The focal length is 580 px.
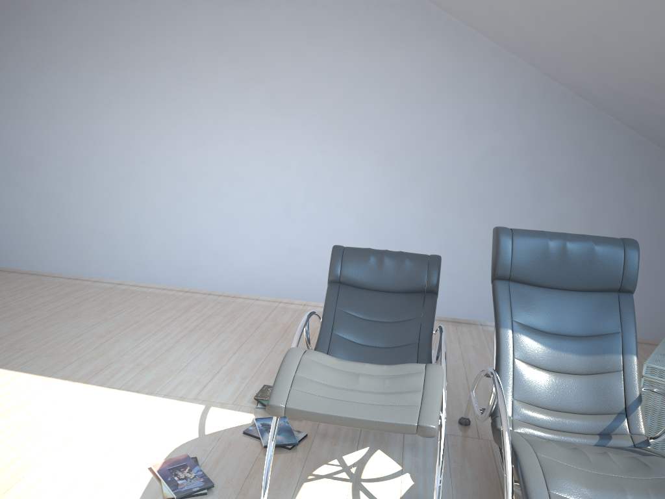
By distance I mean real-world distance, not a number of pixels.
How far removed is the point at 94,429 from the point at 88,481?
1.64 ft

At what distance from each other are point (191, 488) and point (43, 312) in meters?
3.04

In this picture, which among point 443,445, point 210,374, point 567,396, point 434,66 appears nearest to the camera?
point 443,445

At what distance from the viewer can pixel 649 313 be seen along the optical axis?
5.33 meters

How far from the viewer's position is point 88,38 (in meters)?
5.67

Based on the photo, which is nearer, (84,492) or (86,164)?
(84,492)

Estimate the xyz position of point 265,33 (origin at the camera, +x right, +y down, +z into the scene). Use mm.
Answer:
(-625, -2028, 5408)

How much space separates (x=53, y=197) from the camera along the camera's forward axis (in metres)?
6.02

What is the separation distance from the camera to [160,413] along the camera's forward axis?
3388 mm

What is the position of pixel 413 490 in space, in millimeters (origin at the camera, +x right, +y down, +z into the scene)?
(395, 1177, 2817)

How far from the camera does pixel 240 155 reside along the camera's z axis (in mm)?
5644

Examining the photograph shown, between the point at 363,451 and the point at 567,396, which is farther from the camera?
the point at 363,451

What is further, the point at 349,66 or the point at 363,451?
the point at 349,66

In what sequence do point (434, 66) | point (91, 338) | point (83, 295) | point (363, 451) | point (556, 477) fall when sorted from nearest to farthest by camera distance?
1. point (556, 477)
2. point (363, 451)
3. point (91, 338)
4. point (434, 66)
5. point (83, 295)

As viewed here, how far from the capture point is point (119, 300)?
5.51 meters

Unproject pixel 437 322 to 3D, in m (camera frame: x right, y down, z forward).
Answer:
(1.01, 0.71, 5.56)

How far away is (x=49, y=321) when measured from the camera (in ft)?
15.8

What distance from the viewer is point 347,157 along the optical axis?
18.0 feet

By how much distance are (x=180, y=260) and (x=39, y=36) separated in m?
2.62

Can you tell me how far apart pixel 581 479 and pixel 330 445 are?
4.78 feet

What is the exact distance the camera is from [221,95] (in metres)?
5.57

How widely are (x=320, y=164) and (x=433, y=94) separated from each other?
1.23 meters

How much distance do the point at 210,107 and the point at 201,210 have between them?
102 centimetres
